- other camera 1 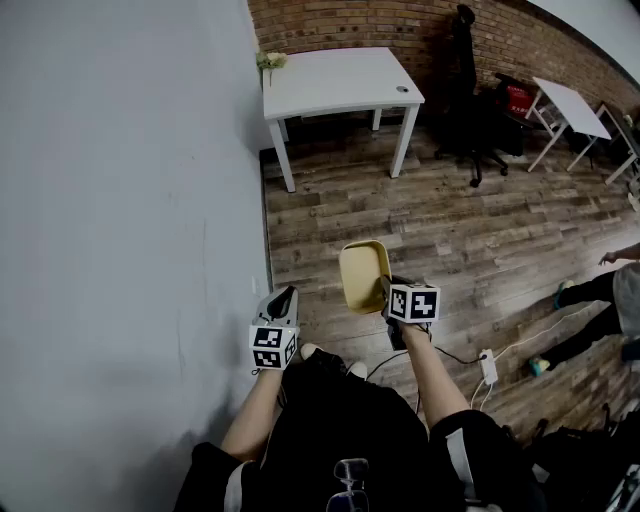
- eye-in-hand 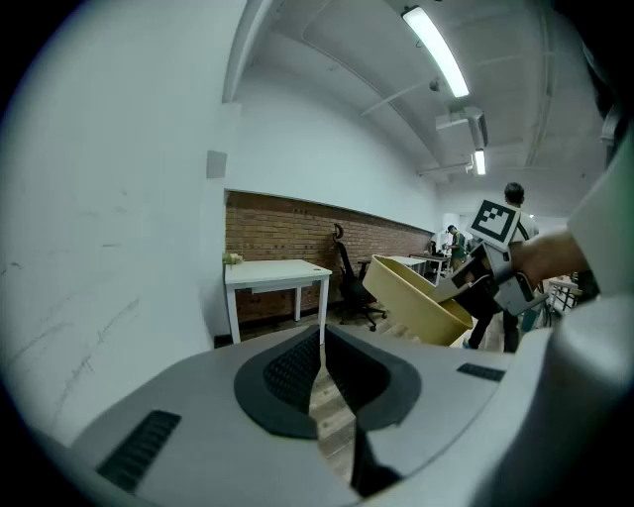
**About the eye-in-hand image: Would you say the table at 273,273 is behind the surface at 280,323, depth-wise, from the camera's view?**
no

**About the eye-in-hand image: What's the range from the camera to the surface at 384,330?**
roughly 1.56 meters

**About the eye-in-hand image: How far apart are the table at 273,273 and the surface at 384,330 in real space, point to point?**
roughly 1.43 meters

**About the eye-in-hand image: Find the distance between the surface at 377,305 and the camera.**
roughly 2.17 meters

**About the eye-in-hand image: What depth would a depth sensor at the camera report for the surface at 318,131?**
roughly 1.51 meters

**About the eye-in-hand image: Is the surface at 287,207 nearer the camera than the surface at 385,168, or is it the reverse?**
the surface at 287,207

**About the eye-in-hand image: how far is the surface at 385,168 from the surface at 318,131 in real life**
roughly 1.40 meters

